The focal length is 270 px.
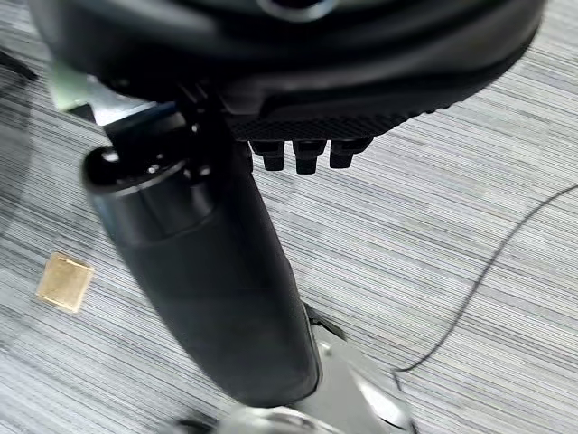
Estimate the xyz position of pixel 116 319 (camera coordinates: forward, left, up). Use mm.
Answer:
(624, 393, -214)

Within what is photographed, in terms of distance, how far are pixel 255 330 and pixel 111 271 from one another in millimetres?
702

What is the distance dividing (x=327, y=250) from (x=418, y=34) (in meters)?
0.596

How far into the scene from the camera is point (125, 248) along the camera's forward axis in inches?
2.33

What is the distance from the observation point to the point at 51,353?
61.7 cm

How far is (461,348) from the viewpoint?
0.583m

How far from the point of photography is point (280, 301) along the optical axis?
0.082m

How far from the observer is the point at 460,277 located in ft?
1.987

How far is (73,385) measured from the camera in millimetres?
602

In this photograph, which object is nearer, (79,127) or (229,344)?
(229,344)

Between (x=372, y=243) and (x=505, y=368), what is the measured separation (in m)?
0.375

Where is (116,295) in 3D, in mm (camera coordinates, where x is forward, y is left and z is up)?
(634, 401, -161)

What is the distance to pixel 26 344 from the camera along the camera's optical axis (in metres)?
0.624

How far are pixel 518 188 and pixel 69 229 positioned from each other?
1077mm

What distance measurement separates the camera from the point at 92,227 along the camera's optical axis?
0.667 m

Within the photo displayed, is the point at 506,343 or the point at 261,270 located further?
the point at 506,343

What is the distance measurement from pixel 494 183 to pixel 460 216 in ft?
0.381

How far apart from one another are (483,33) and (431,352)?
0.678 m

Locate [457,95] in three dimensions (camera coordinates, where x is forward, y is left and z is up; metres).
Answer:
(0.056, -0.035, 0.027)

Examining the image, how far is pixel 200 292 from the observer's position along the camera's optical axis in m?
0.066
